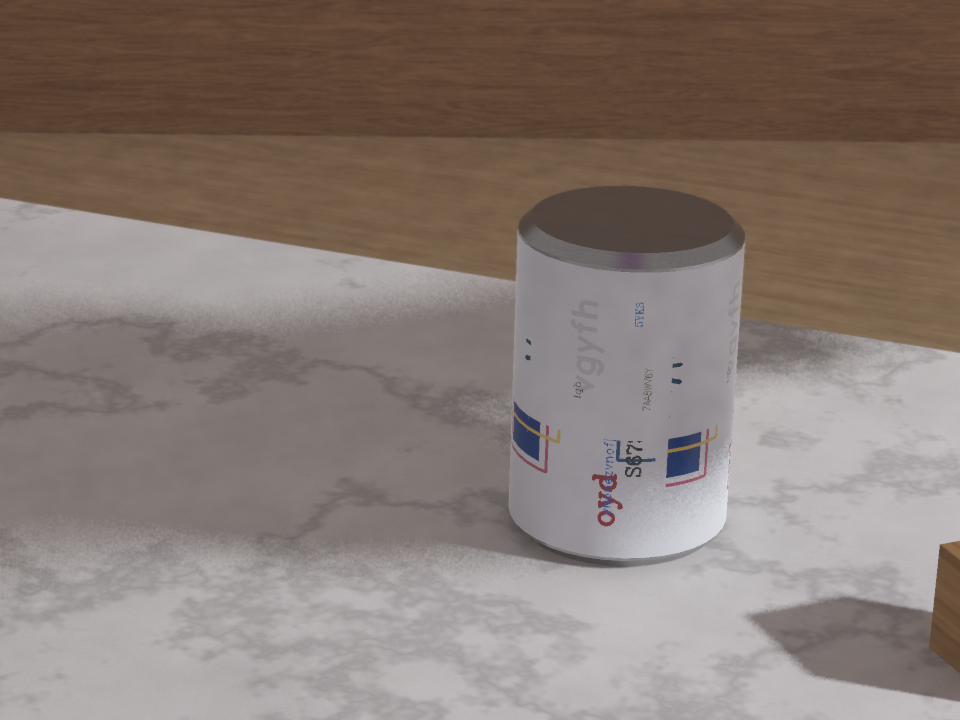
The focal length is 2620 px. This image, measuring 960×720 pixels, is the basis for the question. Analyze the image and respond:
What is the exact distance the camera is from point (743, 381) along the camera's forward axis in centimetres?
101.4

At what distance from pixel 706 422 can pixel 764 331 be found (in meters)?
0.217

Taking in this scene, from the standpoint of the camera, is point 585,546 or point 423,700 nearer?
point 423,700

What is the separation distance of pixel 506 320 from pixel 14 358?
19.8cm

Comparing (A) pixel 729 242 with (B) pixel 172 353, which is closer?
(A) pixel 729 242

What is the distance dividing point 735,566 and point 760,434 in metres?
0.110

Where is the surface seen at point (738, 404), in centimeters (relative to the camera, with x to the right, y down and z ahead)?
(9.8, 1.7, 99.3)

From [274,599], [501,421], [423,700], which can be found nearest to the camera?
[423,700]

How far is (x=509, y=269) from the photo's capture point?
3704 millimetres

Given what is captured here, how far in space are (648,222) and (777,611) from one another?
0.132m

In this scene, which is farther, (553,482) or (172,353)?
(172,353)

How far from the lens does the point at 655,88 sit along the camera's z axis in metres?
4.247

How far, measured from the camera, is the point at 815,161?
4.196 metres

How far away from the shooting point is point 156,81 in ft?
13.795

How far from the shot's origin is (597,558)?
0.861m

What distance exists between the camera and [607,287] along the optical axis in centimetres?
82.5

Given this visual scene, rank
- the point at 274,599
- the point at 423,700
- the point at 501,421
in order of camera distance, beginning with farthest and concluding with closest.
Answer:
the point at 501,421 > the point at 274,599 > the point at 423,700

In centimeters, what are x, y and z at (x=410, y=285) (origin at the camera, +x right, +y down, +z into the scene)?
(-2.9, -3.1, 110.1)

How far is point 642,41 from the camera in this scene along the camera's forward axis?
166.00 inches

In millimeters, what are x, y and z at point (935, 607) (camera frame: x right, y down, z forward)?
(141, 77, 813)

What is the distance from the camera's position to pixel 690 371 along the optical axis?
0.840 meters

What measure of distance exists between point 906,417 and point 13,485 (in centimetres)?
33.2

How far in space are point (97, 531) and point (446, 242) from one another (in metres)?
2.931
